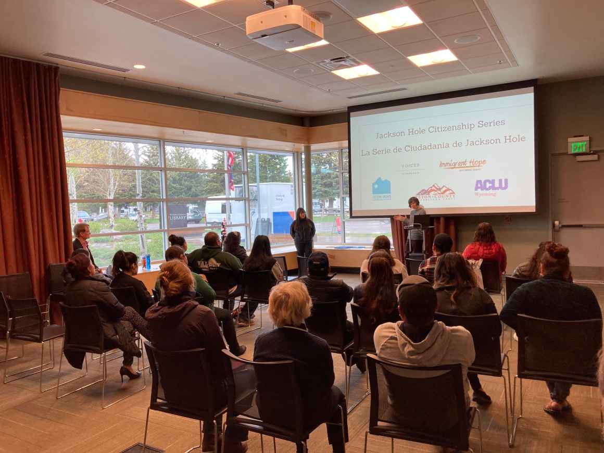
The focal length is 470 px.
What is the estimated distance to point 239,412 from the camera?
237 cm

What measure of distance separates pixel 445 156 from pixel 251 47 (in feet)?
15.0

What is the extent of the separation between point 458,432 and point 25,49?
5803 mm

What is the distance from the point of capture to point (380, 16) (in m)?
4.55

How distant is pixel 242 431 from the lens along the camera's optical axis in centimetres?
245

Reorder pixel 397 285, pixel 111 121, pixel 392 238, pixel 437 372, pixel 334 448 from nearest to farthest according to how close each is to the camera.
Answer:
pixel 437 372 < pixel 334 448 < pixel 397 285 < pixel 111 121 < pixel 392 238

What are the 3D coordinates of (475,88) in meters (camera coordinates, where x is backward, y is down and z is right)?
(-8.10, -2.38, 2.99)

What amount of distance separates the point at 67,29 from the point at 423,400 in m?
4.86

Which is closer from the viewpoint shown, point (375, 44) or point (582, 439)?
point (582, 439)

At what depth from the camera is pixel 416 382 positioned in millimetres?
2002

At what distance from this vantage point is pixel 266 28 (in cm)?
357

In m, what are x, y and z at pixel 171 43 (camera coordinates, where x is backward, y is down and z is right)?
(-5.35, -2.09, -1.49)

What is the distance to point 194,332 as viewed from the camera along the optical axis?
98.1 inches

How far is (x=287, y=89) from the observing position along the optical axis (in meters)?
7.92

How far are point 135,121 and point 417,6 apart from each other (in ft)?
14.7

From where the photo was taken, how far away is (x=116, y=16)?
448cm

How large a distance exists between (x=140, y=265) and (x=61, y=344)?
2773 millimetres

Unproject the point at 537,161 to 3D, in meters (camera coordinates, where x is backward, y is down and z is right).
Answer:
(-7.71, -1.07, 3.87)

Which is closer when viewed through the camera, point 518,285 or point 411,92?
point 518,285

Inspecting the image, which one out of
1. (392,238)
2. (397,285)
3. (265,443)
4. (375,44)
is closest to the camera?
(265,443)

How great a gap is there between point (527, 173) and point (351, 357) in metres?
5.83

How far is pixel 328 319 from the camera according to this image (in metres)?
3.44

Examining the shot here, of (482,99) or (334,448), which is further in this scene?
(482,99)
